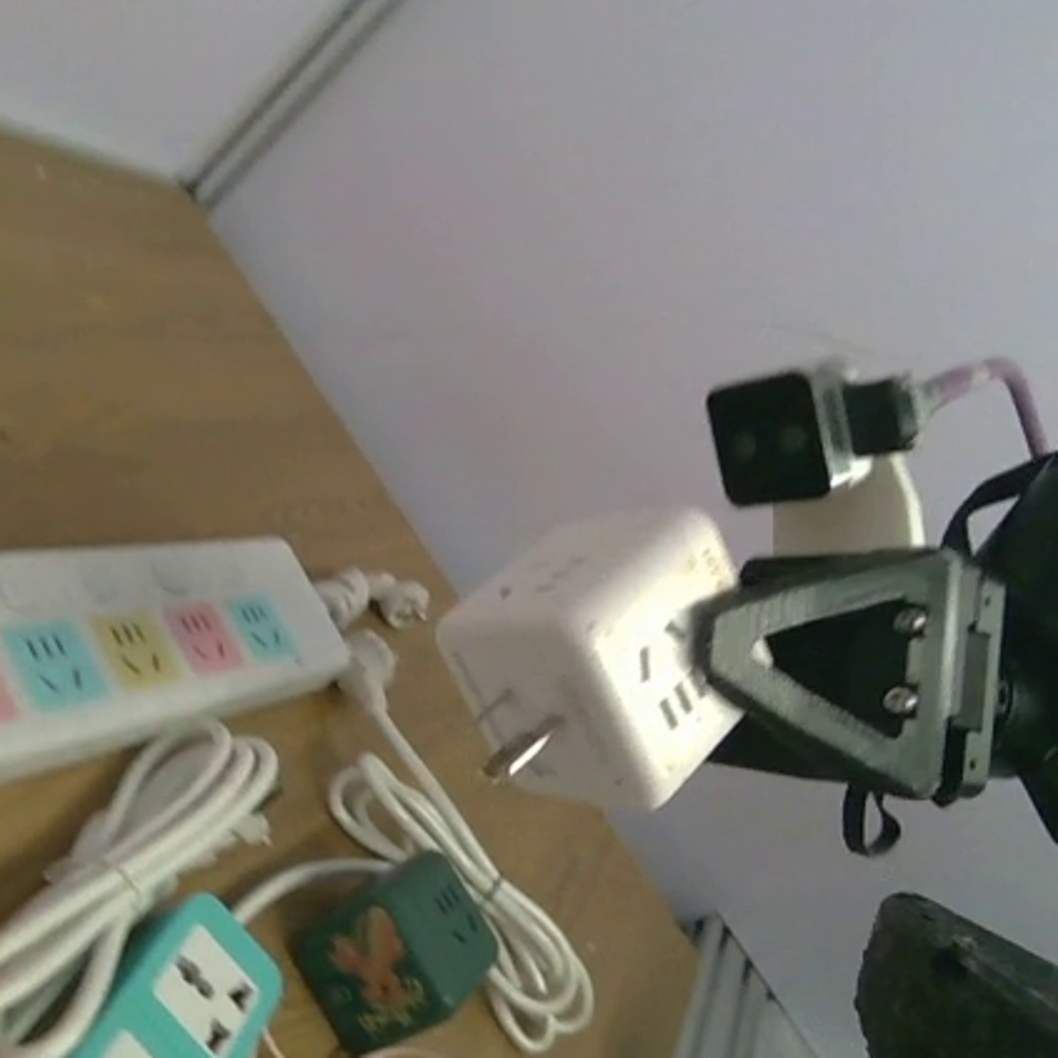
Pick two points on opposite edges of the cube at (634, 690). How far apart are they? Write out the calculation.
Physical size ≈ 7.4 cm
Endpoints: (547, 533), (685, 780)
Size in pixels = √((685 - 547)² + (780 - 533)²) = 283 px
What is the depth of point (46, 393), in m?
0.49
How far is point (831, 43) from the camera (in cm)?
62.3
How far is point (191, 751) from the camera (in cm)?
39.7
